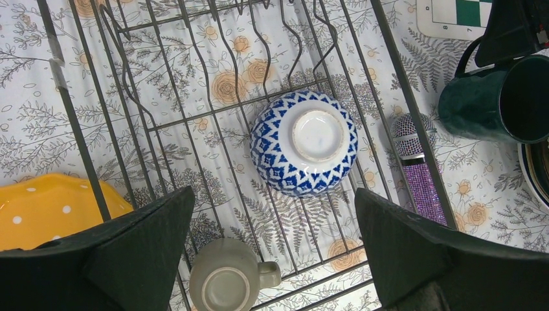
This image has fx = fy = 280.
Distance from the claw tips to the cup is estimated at 0.122 m.
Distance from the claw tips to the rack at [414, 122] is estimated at 0.159 m.
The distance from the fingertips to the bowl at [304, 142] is 0.110 m.
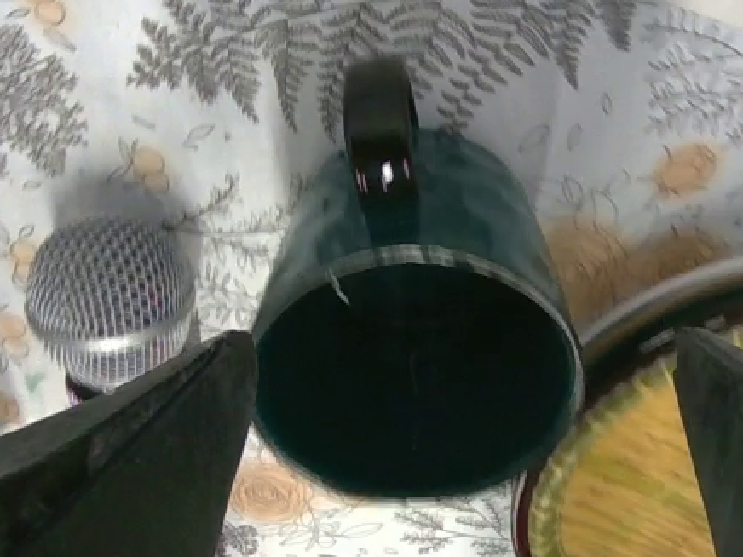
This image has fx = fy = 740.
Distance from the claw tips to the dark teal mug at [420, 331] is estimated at 0.124 m.
